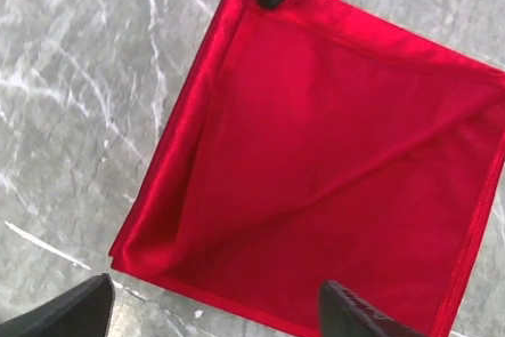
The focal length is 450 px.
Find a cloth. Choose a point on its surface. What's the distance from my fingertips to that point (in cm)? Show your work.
Where the fingertips would meet: at (213, 289), depth: about 14.9 cm
Cloth: at (332, 147), depth: about 31.5 cm
Forward = object depth - fingertip depth = 31.5 - 14.9 = 16.6 cm
Right of the fingertips: about 7.7 cm
Down from the fingertips: about -8.0 cm
Total distance = sqrt(forward^2 + right^2 + down^2) = sqrt(16.6^2 + 7.7^2 + (-8.0)^2) = 20.0 cm
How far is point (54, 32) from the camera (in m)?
0.307
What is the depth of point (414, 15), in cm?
33.8
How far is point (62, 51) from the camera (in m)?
0.306
